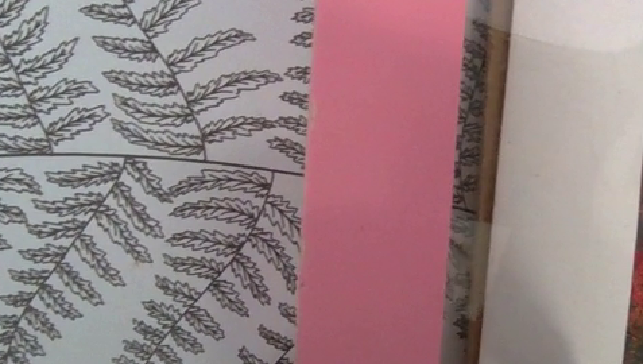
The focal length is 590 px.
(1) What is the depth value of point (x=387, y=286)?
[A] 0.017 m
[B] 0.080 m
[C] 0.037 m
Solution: [B] 0.080 m
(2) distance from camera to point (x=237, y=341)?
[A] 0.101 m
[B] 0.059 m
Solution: [A] 0.101 m
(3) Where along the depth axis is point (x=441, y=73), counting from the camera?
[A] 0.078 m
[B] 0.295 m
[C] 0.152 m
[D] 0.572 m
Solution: [A] 0.078 m
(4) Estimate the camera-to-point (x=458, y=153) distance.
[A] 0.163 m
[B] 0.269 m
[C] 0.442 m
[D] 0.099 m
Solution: [D] 0.099 m
